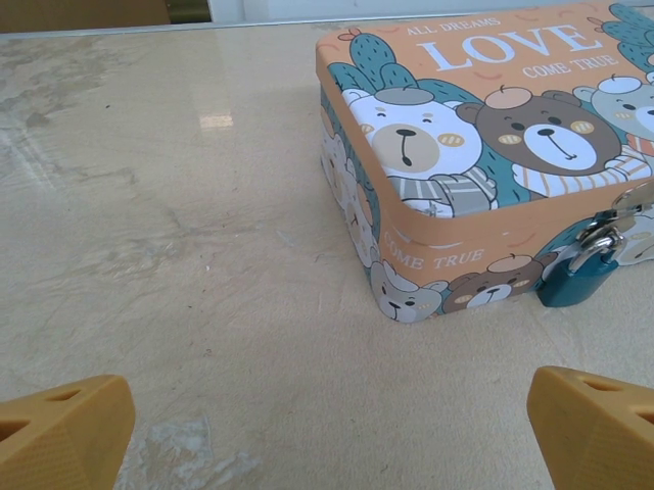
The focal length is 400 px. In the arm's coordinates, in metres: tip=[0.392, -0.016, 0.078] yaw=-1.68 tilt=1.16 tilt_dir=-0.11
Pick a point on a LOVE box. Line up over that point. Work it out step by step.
LOVE box: at (461, 123)
Spot straight below the gripper: (332, 460)
Error right in the picture ≈ 0.048 m
Error up in the picture ≈ 0.097 m
Picture right, in the arm's axes = (cos(yaw), sin(yaw)) = (cos(-1.68), sin(-1.68)) = (-0.109, -0.994)
Picture up, in the arm's axes = (-sin(yaw), cos(yaw)) = (0.994, -0.109)
Move = error right * picture right + error up * picture up = 0.048 * (-0.109, -0.994) + 0.097 * (0.994, -0.109) = (0.091, -0.058) m
New position = tip + move = (0.392, -0.016) + (0.091, -0.058) = (0.483, -0.074) m
Distance to move = sqrt(0.091^2 + (-0.058)^2) = 0.108 m
Lined up to begin with (within 0.02 m)? 0.108 >= 0.02, so no
